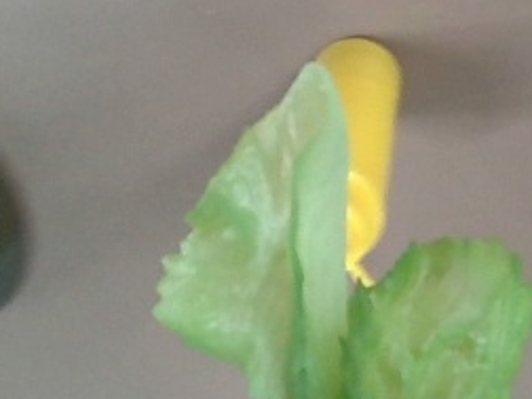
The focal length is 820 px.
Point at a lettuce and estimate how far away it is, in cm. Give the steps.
Position in the image: (421, 349)
Edges: (245, 377), (516, 259)
Span in pixels = √((516 − 245)² + (377 − 259)²) = 296 px
True span ≈ 5.9 cm
Distance from the camera = focal length × true span / span in pixels = 820 × 5.9 / 296 = 16.3 cm
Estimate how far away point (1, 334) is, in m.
0.55
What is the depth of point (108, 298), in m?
0.52
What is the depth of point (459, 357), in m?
0.15
